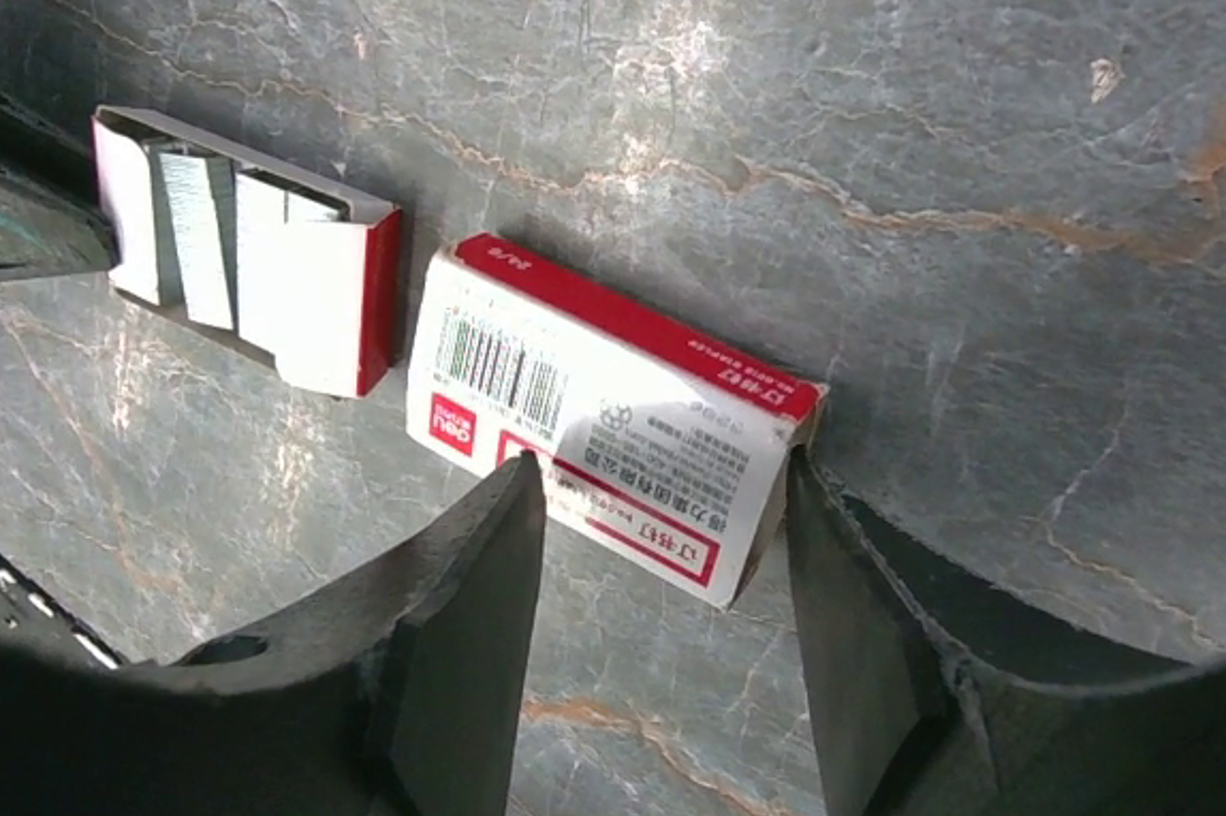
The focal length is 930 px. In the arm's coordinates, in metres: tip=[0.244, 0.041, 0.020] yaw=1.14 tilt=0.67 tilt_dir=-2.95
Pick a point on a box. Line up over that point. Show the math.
Box: pixel (560, 372)
Where the gripper would land: (662, 474)
Error right in the picture ≈ -0.017 m
Error up in the picture ≈ 0.015 m
Picture right, in the arm's axes = (cos(yaw), sin(yaw)) = (cos(1.14), sin(1.14)) = (0.418, 0.909)
Picture up, in the arm's axes = (-sin(yaw), cos(yaw)) = (-0.909, 0.418)
Move = error right * picture right + error up * picture up = -0.017 * (0.418, 0.909) + 0.015 * (-0.909, 0.418) = (-0.021, -0.009) m
Target = tip + move = (0.244, 0.041) + (-0.021, -0.009) = (0.223, 0.032) m
Length of the move = sqrt((-0.021)^2 + (-0.009)^2) = 0.023 m
Lined up before the move (within 0.02 m)? 0.023 >= 0.02, so no
